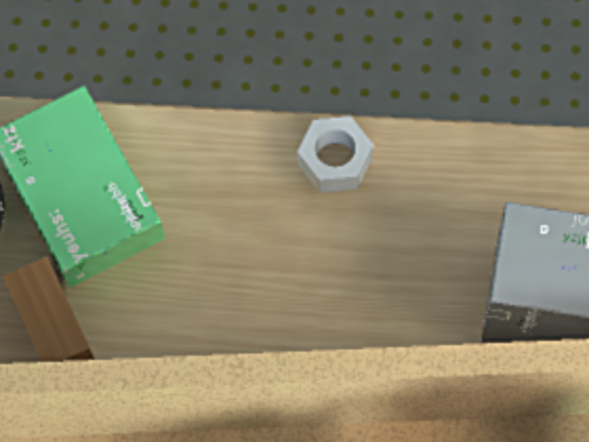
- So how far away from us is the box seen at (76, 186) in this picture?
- 86.7 cm
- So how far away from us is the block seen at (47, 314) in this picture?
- 84.5 cm
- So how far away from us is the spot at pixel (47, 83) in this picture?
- 188.7 cm
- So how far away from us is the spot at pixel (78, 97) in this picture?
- 88.4 cm
